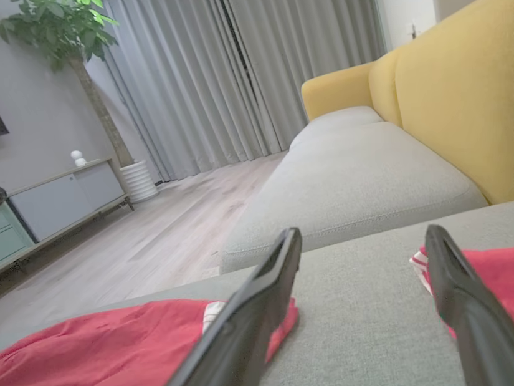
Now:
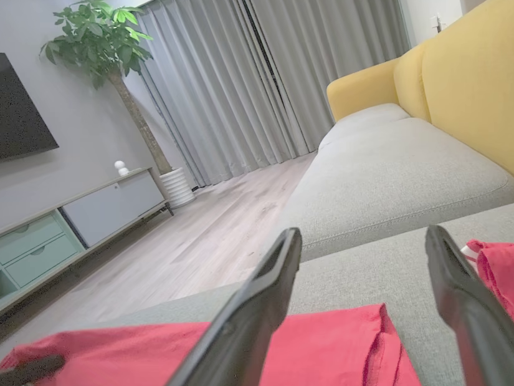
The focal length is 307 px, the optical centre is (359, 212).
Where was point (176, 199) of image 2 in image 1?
[137, 194]
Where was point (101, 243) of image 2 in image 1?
[52, 237]
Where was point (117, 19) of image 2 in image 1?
[81, 0]
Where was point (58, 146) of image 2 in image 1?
[8, 132]
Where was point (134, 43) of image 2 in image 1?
[98, 28]
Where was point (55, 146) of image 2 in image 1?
[4, 132]
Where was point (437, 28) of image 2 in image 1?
[412, 35]
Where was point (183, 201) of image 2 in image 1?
[145, 195]
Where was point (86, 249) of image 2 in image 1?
[35, 244]
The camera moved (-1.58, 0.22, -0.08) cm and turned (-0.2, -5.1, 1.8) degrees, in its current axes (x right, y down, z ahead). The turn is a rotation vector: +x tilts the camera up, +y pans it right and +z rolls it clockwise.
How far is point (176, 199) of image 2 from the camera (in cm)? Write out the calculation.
Match in image 1: (137, 194)
Lens distortion: small
Without the rotation = (137, 194) rotated by (0.2, 5.1, -1.8) degrees = (176, 200)
Disparity in y = 200 - 199 = 1 px, too small to triangulate
Depth by eye ≈ 307.5 cm
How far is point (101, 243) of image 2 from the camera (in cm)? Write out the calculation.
Match in image 1: (52, 237)
Lens distortion: too large to triangulate
Depth by eye ≈ 211.5 cm
